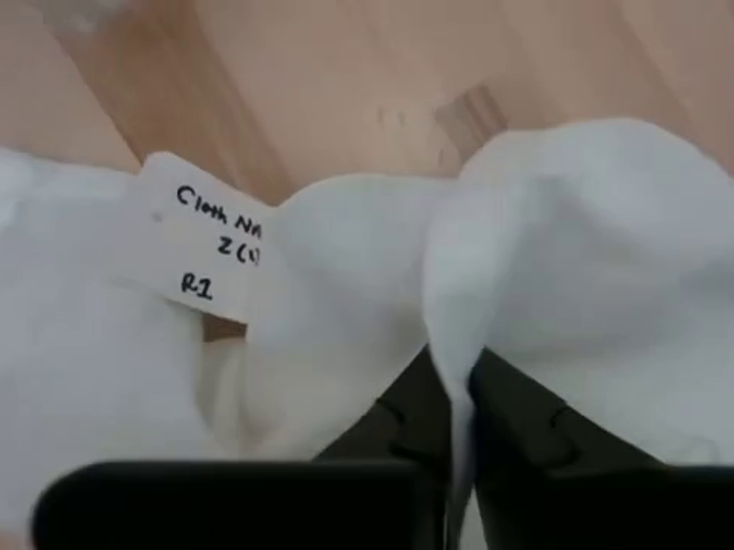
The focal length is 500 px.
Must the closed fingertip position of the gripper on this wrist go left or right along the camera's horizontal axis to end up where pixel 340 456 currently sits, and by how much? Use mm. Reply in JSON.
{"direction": "left", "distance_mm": 23}

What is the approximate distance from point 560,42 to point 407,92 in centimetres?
6.2

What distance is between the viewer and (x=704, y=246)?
0.410 ft

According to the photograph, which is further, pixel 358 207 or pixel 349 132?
pixel 349 132

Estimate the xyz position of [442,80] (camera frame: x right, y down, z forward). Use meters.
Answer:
(0.026, -0.068, 0.171)

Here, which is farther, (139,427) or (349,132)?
(349,132)

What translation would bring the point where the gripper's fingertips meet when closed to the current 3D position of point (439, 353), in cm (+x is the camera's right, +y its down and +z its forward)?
(-0.6, -0.4, -1.2)

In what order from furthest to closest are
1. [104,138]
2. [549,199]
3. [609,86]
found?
[609,86]
[104,138]
[549,199]

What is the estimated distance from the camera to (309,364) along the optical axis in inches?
5.29

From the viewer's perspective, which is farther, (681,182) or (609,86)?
(609,86)

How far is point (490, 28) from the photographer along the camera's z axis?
0.571ft

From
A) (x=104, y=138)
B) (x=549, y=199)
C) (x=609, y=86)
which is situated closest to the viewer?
(x=549, y=199)

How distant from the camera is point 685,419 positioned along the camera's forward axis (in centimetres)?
12.6

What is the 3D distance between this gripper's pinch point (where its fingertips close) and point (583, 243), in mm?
48

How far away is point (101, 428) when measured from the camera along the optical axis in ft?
0.443

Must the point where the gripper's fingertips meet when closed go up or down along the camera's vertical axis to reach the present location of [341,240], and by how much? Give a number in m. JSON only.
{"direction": "up", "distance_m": 0.028}

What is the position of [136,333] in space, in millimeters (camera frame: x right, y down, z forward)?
(-63, 16, 141)

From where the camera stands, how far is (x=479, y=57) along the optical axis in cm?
17.3

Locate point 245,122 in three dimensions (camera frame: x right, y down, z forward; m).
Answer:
(-0.038, -0.049, 0.162)

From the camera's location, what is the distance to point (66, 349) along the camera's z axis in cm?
13.9

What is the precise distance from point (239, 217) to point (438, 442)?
0.350 ft

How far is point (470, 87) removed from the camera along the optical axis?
0.172 meters

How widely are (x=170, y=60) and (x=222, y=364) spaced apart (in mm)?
96

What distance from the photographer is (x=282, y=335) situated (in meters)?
0.137

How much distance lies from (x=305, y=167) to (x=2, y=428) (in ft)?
0.354

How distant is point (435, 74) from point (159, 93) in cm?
8.9

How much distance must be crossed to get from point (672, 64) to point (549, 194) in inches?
4.38
